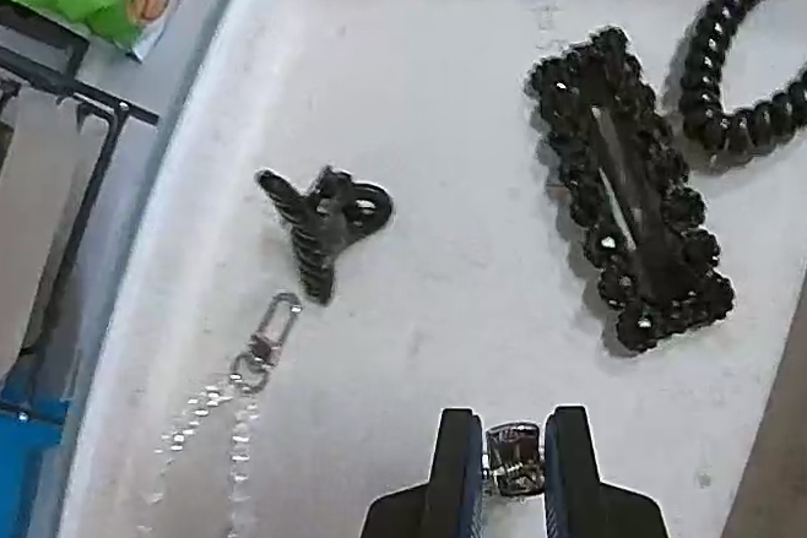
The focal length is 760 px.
<question>Check this for me: is the black beaded hair clip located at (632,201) narrower than 1.3 cm?</question>
<answer>Nope</answer>
<question>which way would the black beaded hair clip have to go, left or right, to be in the middle of the frame horizontally?</question>
<answer>Left</answer>
